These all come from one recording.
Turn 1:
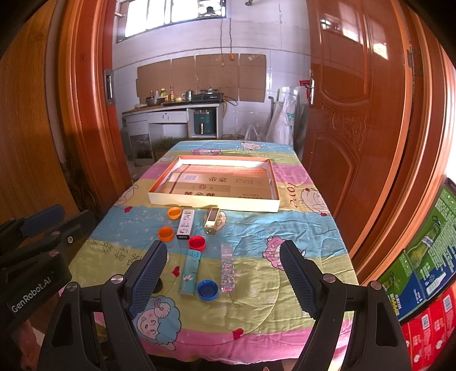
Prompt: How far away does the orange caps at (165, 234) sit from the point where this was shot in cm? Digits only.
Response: 31.9

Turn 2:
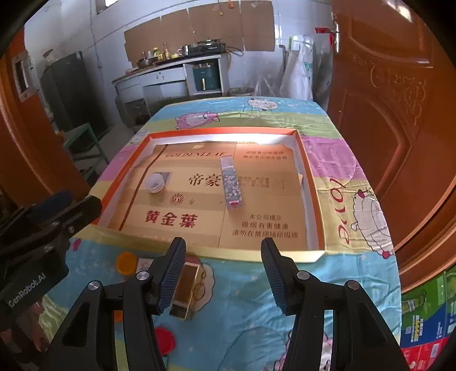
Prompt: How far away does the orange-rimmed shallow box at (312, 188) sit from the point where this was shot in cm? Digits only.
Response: 20.2

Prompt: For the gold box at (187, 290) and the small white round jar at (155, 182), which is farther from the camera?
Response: small white round jar

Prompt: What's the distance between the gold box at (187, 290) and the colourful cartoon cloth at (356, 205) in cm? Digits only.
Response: 24.9

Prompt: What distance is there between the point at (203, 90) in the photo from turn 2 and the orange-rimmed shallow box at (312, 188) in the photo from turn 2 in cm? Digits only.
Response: 167.6

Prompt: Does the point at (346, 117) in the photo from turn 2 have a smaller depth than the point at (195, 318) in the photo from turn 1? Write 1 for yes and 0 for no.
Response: 0

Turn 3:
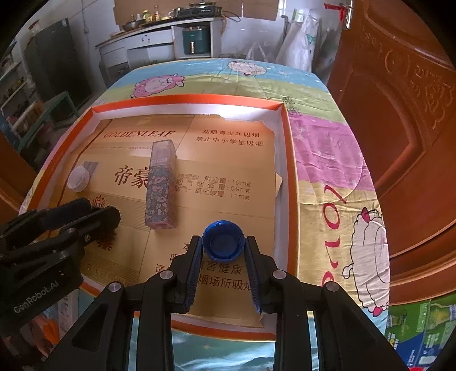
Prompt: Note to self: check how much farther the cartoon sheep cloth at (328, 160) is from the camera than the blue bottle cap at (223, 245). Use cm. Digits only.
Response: 5.6

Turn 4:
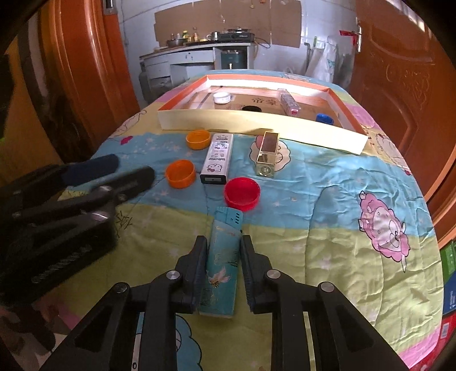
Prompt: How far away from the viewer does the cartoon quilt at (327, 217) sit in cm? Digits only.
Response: 13.4

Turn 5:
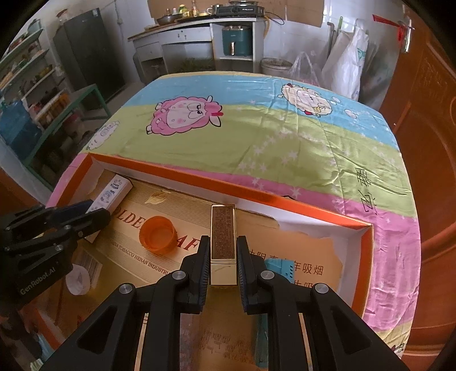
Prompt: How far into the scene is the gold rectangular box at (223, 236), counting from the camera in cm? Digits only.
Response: 11.6

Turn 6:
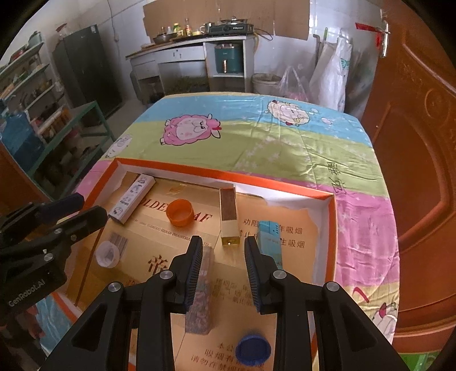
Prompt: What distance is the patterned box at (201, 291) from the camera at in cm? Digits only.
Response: 12.8

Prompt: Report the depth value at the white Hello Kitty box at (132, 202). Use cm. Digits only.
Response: 19.7

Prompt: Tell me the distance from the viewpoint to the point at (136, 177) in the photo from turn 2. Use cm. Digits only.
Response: 28.0

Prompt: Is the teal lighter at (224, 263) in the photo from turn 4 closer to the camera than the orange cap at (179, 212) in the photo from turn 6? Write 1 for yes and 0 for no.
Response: 1

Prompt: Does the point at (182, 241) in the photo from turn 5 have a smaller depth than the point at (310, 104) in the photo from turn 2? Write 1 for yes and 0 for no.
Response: 1

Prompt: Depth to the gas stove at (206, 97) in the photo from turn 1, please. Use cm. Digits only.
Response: 158.2

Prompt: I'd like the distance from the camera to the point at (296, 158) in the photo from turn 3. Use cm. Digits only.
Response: 18.0

